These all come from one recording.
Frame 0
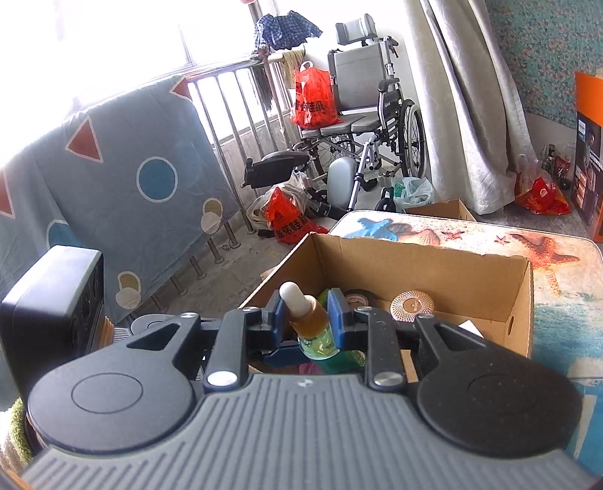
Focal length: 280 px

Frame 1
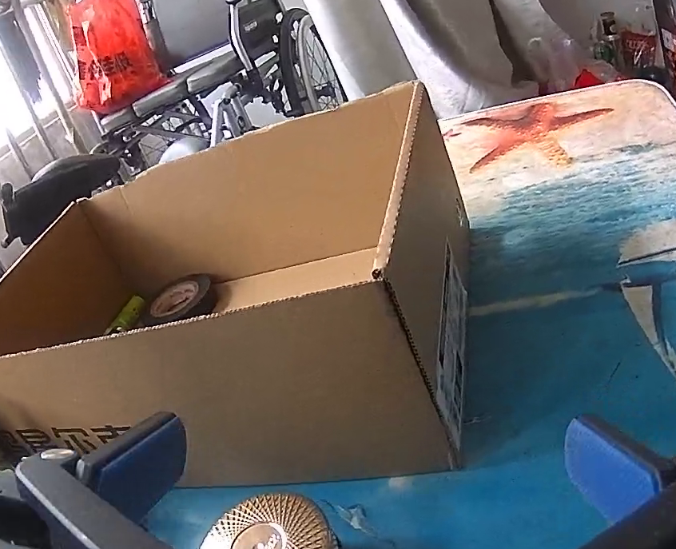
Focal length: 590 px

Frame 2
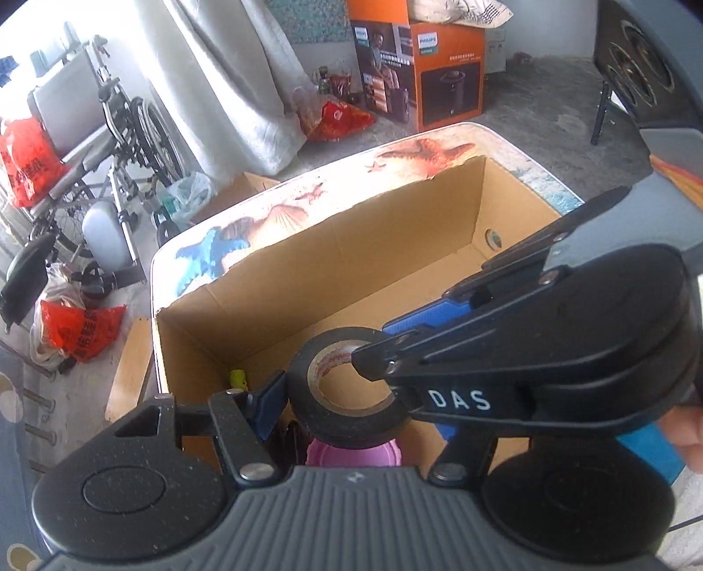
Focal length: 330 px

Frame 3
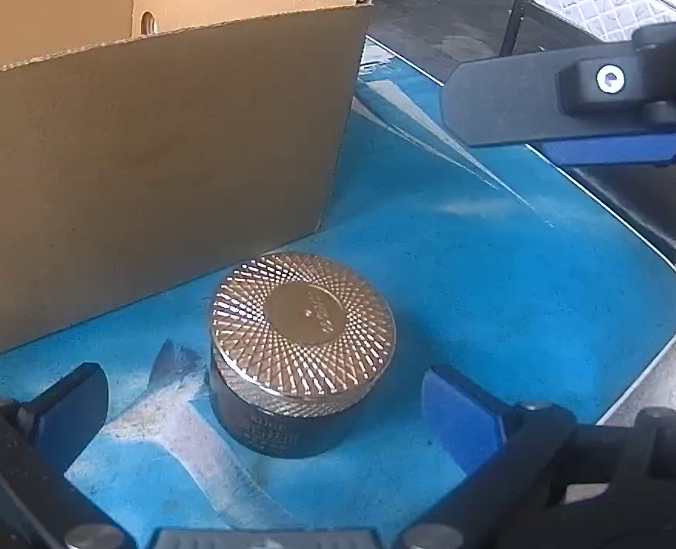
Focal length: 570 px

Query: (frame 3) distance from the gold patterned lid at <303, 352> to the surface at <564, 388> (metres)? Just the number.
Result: 0.13
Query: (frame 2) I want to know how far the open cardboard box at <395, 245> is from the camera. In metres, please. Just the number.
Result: 0.30
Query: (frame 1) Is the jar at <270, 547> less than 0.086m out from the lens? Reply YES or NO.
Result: NO
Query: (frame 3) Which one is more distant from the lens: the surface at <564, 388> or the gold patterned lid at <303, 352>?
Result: surface at <564, 388>
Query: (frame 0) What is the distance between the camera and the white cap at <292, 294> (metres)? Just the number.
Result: 0.13
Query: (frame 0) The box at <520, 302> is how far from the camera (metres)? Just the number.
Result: 0.24
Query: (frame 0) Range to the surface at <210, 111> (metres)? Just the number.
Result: 1.45
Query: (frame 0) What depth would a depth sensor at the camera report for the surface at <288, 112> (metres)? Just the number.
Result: 1.95
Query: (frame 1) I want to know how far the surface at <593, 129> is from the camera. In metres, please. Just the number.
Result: 0.49
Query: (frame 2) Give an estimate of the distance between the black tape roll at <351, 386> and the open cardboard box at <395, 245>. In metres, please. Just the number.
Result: 0.13
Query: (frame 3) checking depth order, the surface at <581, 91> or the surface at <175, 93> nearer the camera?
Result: surface at <581, 91>
